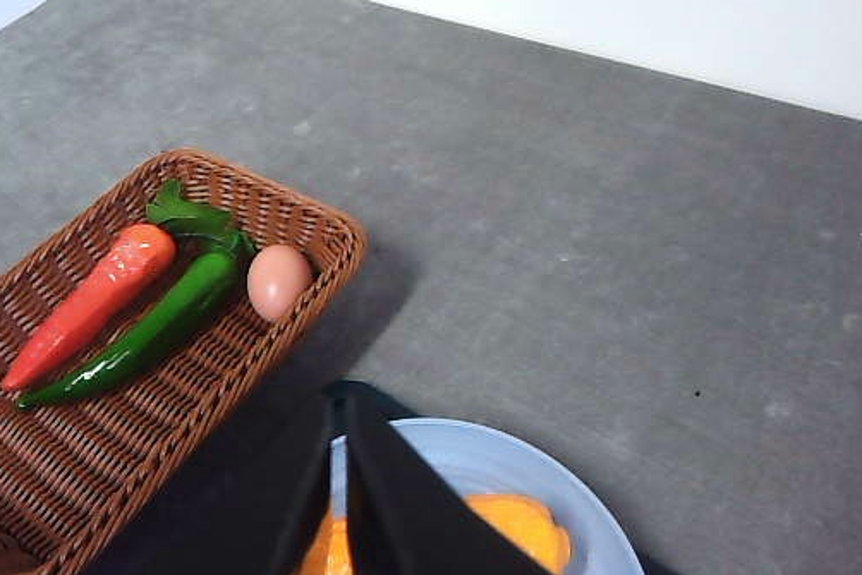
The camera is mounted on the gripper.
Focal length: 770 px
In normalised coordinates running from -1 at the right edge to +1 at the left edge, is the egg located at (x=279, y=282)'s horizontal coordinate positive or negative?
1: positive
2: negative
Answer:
1
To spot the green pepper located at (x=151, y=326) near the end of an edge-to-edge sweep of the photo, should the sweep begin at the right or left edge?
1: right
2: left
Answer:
1
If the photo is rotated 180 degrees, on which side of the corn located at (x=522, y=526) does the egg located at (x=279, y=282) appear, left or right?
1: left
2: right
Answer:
2
